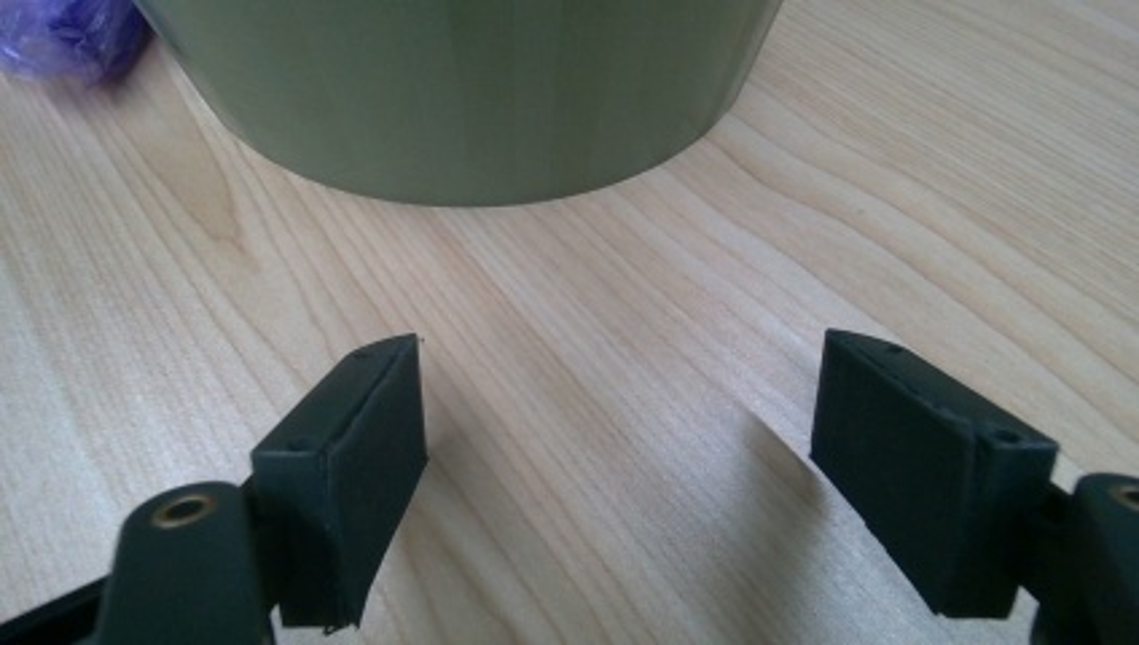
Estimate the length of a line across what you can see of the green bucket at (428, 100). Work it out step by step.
Physical span ≈ 12.2 cm
Edges: (210, 103), (729, 103)
Span in pixels = 729 - 210 = 519 px
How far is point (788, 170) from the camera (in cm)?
14.6
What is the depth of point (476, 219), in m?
0.132
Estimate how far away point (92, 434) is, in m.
0.103
